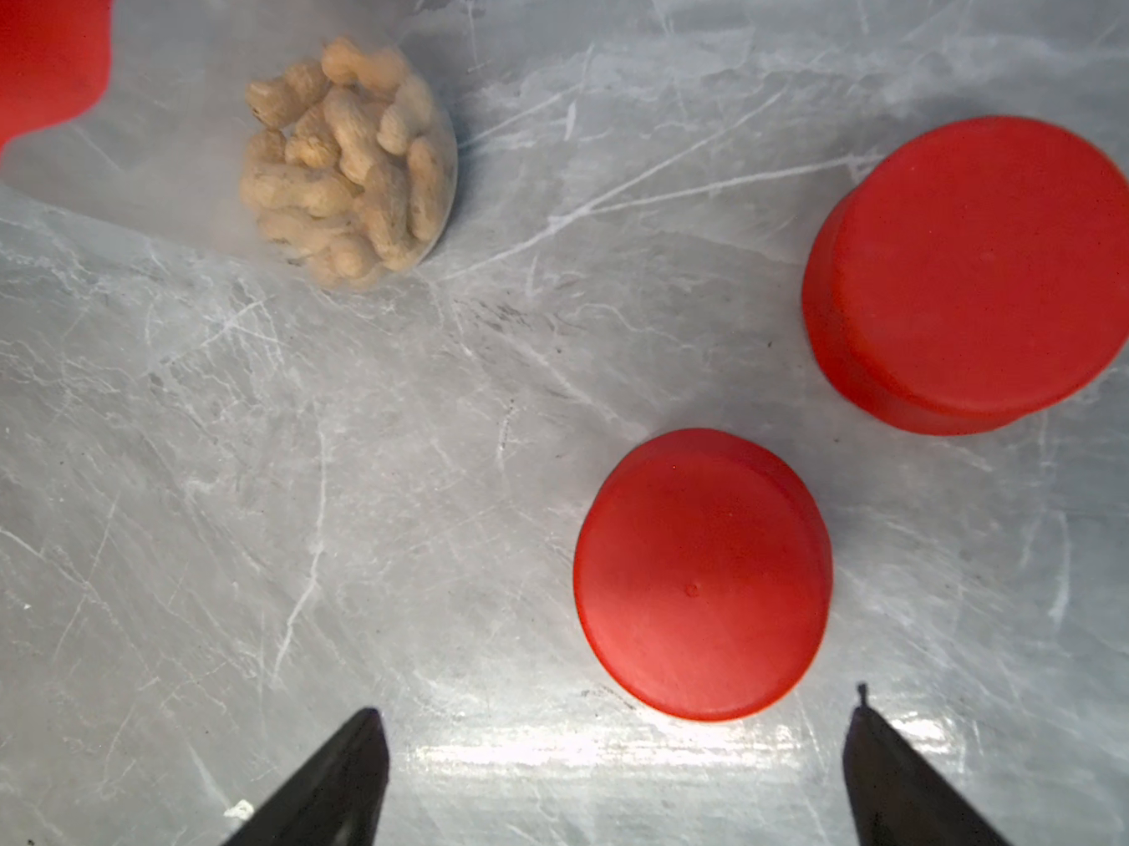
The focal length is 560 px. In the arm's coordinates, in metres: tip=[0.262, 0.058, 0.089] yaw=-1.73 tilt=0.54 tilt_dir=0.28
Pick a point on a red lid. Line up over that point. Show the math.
Red lid: pixel (702, 574)
Spot straight below the gripper: (665, 639)
Gap right in the picture ≈ 0.010 m
Gap up in the picture ≈ 0.016 m
Picture right, in the arm's axes = (cos(yaw), sin(yaw)) = (cos(-1.73), sin(-1.73)) = (-0.159, -0.987)
Picture up, in the arm's axes = (-sin(yaw), cos(yaw)) = (0.987, -0.159)
Move = gap right * picture right + gap up * picture up = 0.010 * (-0.159, -0.987) + 0.016 * (0.987, -0.159) = (0.014, -0.012) m
Target = tip + move = (0.262, 0.058) + (0.014, -0.012) = (0.276, 0.046) m
Length of the move = sqrt(0.014^2 + (-0.012)^2) = 0.018 m
Lined up already (within 0.02 m)? 0.018 < 0.02, so yes
